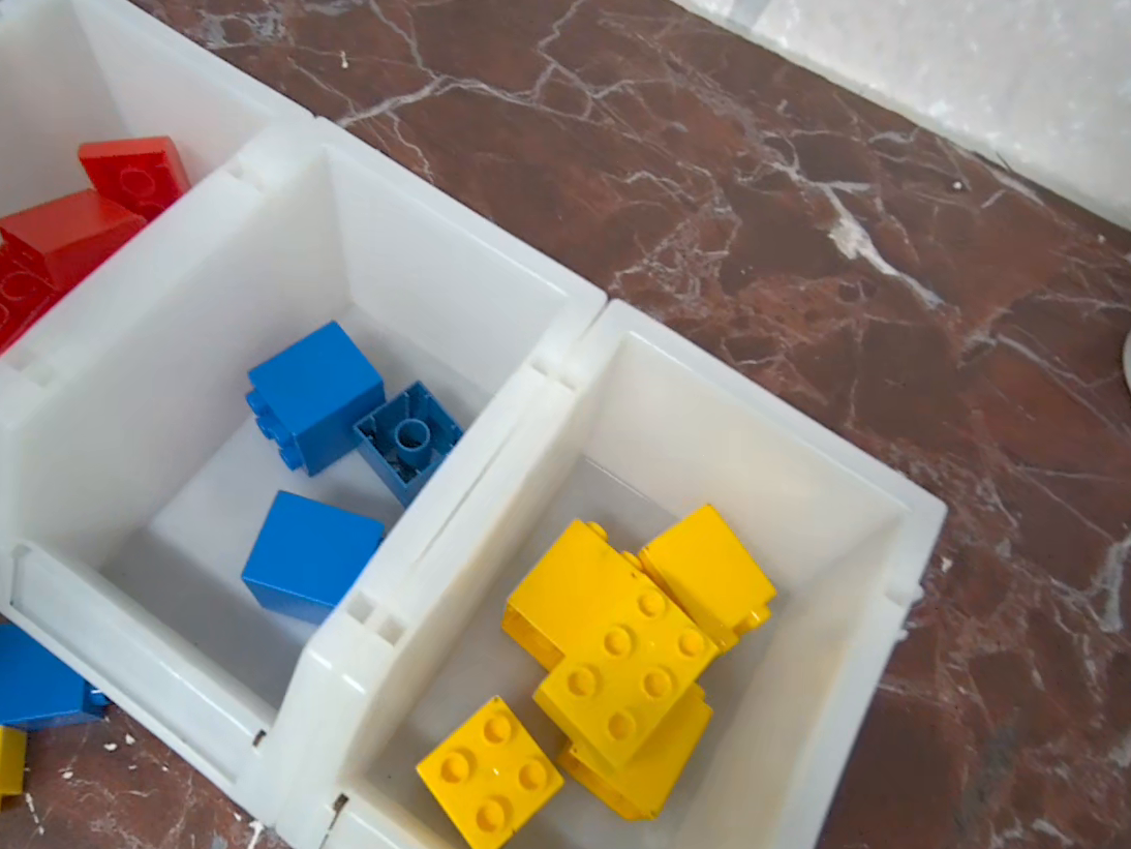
If the image is rotated 180 degrees, which side of the red lego at (132, 170) does the blue lego at (318, 385) end up on: right or left?
=> Left
Shifting the blue lego at (318, 385) which way, left or right in the camera view, would widen the horizontal gap between it and the red lego at (132, 170)?
=> Right
Would the blue brick at (16, 687) sit on the left once the photo is rotated through 180 degrees?
=> No
